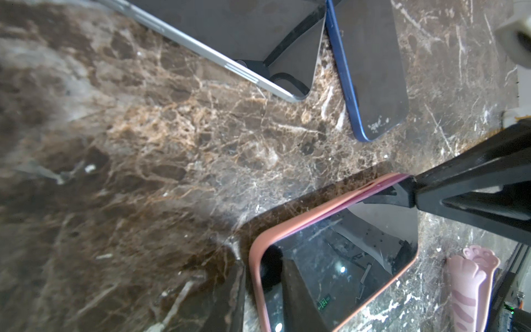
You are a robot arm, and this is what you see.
How much should the claw move across and up or down to aim at the pink phone case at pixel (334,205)? Report lengths in millimetres. Number only. Positive means right and up.
=> 46, 15
What's the distance from my viewpoint to the pink phone case? Report lengths in millimetres. Number only.
=> 116
The blue-edged phone, left of the hand or right of it?
=> right
vertical gripper-frame offset to the blue-edged phone? Report lengths in millimetres. Number only. Positive means up.
=> 114
How much more forward travel do the fingers need to be level with the blue-edged phone? Report lengths in millimetres. Number only.
=> 99
